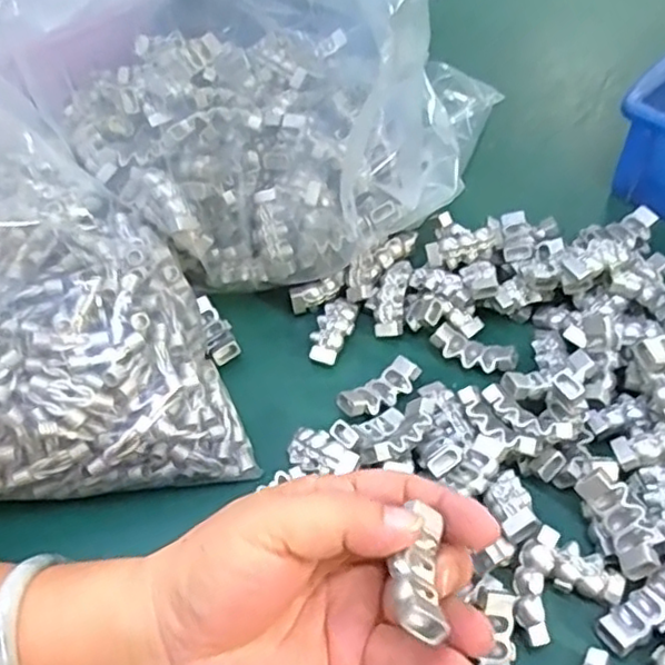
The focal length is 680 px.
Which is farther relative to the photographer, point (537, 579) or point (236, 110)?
point (236, 110)

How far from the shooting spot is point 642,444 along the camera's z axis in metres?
0.322

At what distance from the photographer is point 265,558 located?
0.222 m

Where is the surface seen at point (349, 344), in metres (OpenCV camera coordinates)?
(0.010, 0.007, 0.397)

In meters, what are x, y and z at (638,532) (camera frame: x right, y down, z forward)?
(0.134, 0.087, 0.300)

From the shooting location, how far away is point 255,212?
1.254 ft

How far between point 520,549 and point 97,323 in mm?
218

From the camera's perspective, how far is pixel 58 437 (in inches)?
12.09

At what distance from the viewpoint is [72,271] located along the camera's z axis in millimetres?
336

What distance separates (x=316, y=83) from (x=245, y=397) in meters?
0.217

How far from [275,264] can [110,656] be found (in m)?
0.218

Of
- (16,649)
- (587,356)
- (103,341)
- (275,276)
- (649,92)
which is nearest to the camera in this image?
(16,649)

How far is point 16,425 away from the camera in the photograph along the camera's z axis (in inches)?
11.78

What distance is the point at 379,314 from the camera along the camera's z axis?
0.397 m

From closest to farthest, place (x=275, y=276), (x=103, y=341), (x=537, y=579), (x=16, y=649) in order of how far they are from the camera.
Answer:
(x=16, y=649) < (x=537, y=579) < (x=103, y=341) < (x=275, y=276)

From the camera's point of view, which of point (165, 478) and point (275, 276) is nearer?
point (165, 478)

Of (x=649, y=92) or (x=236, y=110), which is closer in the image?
(x=236, y=110)

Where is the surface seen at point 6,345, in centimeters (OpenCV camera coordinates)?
(-14.7, 0.6, 30.8)

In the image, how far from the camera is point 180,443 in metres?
0.326

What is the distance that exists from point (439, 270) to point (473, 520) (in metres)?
0.193

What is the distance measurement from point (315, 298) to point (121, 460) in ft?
0.487

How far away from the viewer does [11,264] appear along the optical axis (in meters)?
0.324

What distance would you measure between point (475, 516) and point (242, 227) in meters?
0.215
